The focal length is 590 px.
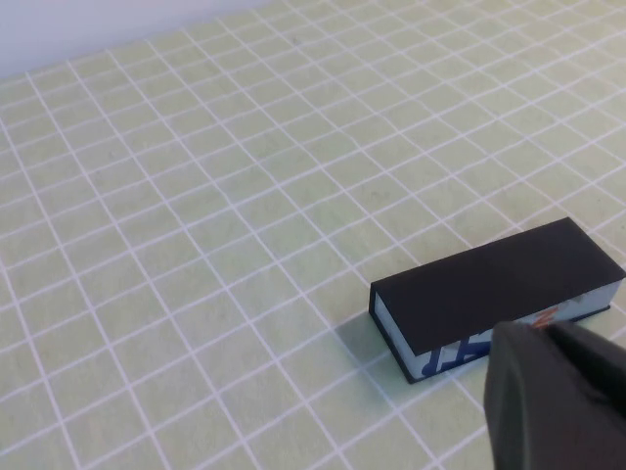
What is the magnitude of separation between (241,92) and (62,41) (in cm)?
22.5

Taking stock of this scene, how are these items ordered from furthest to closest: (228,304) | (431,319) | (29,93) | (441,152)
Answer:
1. (29,93)
2. (441,152)
3. (228,304)
4. (431,319)

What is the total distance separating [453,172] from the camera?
1.782ft

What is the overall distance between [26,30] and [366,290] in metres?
0.488

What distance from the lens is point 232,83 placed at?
65.2 centimetres

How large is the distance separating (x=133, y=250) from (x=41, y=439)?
0.165 m

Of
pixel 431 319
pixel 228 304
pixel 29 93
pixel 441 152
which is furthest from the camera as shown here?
pixel 29 93

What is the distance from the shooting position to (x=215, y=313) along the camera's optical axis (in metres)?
0.453

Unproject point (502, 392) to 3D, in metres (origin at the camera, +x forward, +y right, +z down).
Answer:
(0.102, 0.033, 0.026)

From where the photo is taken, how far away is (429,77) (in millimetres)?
646

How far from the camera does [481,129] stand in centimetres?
58.3

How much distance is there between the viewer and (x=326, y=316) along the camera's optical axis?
17.57 inches

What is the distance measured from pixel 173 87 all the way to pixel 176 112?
45 millimetres

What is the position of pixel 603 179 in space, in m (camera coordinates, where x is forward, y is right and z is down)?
(0.530, 0.262, -0.056)

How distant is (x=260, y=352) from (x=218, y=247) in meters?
0.111

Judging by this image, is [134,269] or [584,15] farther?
[584,15]

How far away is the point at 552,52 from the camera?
2.202ft

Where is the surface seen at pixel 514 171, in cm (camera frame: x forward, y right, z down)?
(54.1, 18.7, -6.5)

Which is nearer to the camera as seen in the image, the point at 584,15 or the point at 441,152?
the point at 441,152

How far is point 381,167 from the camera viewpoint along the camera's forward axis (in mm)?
553

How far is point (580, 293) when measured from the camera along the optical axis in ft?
1.321

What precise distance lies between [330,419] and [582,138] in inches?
14.66

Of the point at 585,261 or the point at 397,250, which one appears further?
the point at 397,250
